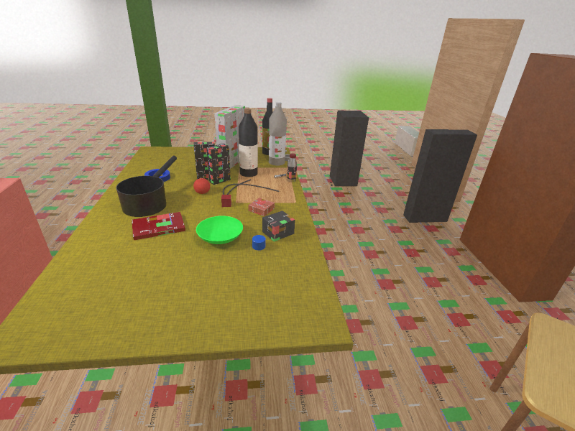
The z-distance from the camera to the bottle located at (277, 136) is 166 cm.
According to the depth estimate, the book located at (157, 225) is 118 cm from the camera.
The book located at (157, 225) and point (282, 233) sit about 45 cm from each other.
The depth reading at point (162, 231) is 115 cm.
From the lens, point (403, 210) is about 280 cm away.
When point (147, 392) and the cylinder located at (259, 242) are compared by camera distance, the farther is point (147, 392).
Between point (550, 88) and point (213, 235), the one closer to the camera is point (213, 235).
